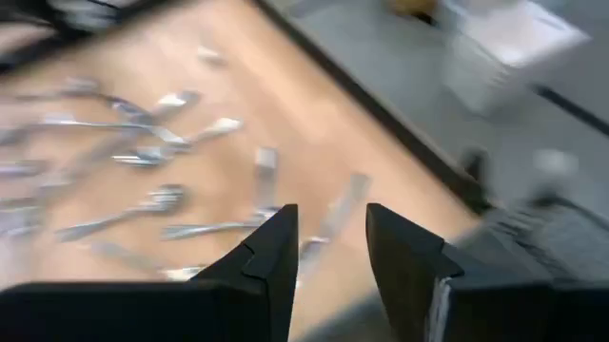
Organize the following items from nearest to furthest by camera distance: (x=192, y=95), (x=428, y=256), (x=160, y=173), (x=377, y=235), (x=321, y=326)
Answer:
(x=428, y=256) < (x=377, y=235) < (x=321, y=326) < (x=160, y=173) < (x=192, y=95)

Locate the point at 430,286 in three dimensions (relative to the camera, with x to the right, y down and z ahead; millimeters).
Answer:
(27, 25, 64)

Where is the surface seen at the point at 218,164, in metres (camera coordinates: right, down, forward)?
(-0.128, -0.006, 0.469)

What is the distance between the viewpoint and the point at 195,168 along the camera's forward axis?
0.47 meters

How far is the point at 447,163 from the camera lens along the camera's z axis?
416mm

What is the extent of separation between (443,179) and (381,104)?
0.485ft

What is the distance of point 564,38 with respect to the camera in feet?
4.17

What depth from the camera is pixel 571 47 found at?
125.7 centimetres

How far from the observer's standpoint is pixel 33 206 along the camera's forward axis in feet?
1.51

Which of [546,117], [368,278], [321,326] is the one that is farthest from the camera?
[546,117]

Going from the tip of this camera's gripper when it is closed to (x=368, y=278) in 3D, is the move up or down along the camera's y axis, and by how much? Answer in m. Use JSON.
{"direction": "down", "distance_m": 0.111}

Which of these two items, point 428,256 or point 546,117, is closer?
point 428,256

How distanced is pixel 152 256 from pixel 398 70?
1.65 meters

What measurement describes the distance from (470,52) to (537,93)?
470 mm

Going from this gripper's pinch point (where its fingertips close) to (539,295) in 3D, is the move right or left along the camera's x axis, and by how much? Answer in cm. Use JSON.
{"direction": "right", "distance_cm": 1.9}

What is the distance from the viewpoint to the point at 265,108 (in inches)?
20.41

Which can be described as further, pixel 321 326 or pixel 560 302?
pixel 321 326

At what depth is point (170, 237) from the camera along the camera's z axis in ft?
1.36

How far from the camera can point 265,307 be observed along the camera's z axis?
58 mm

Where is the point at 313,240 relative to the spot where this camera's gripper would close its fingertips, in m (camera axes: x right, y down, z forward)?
(0.002, 0.073, 0.285)

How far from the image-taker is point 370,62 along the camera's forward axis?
179.2 centimetres

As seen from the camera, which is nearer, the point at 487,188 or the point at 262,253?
the point at 262,253

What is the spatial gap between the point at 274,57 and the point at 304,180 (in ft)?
0.89

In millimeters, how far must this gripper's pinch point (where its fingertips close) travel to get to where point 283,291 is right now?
39

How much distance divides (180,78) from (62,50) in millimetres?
316

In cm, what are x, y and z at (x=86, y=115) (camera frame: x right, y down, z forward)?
(-39.0, -9.6, 55.2)

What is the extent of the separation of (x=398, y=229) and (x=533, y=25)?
67.34 inches
